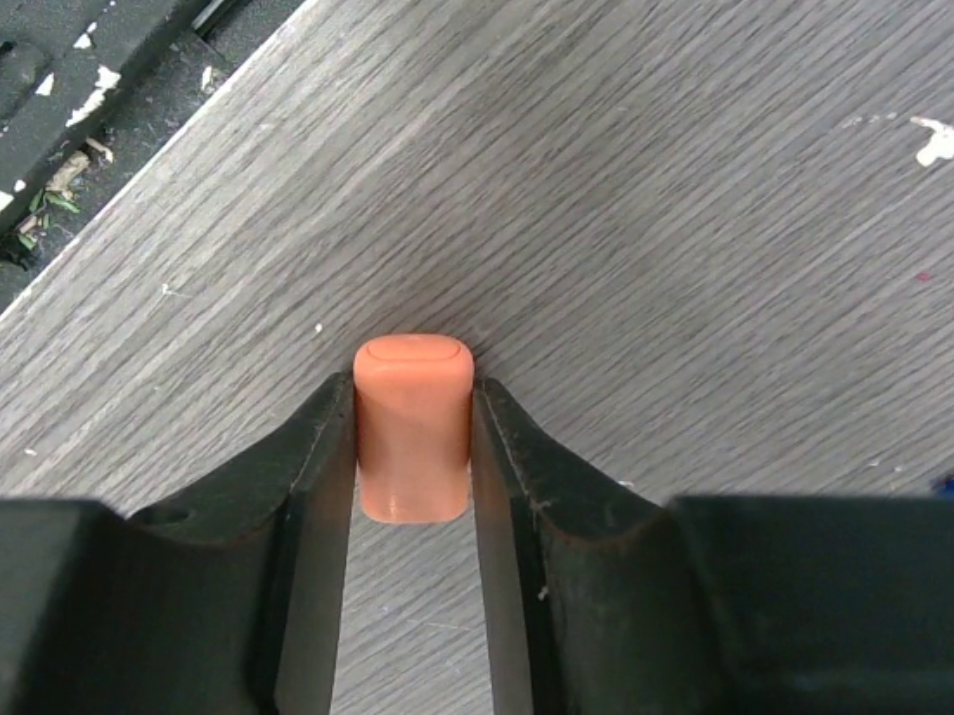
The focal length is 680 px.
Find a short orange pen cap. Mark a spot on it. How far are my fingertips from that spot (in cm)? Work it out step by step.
Where the fingertips would meet: pixel (413, 389), depth ≈ 14.9 cm
Short orange pen cap: pixel (416, 378), depth ≈ 13.1 cm
Forward = object depth - fingertip depth = 13.1 - 14.9 = -1.8 cm
Right of the fingertips ≈ 0.1 cm
Down from the fingertips ≈ -0.4 cm
Total distance = sqrt(forward^2 + right^2 + down^2) = sqrt((-1.8)^2 + 0.1^2 + (-0.4)^2) = 1.8 cm
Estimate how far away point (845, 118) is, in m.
0.128
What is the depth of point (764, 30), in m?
0.121
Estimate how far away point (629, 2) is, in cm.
11.9
